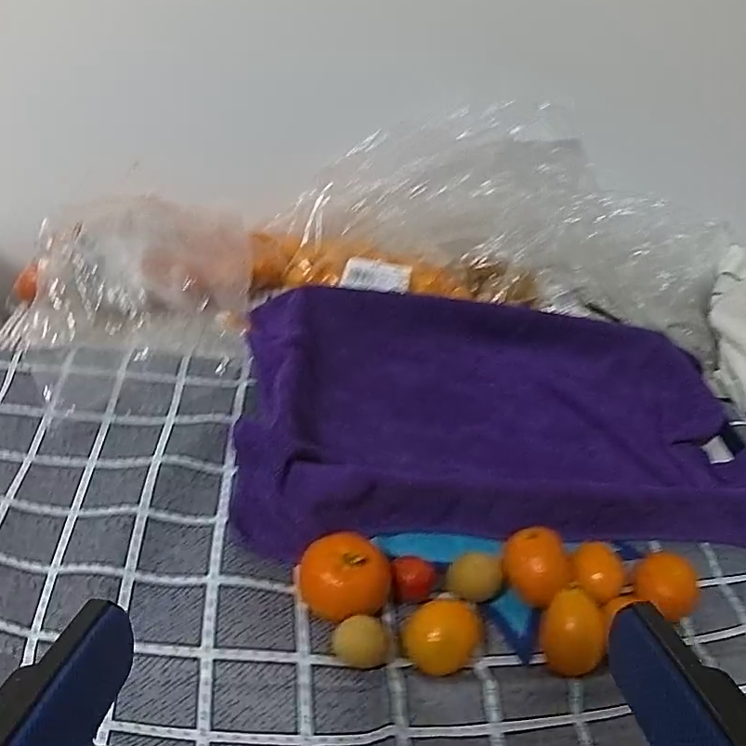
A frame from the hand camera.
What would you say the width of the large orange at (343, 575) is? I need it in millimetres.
42mm
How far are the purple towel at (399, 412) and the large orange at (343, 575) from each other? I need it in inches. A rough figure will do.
6in
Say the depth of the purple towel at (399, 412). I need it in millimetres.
375mm
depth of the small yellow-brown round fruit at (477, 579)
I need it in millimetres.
266mm
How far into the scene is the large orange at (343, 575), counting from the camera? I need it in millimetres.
242mm
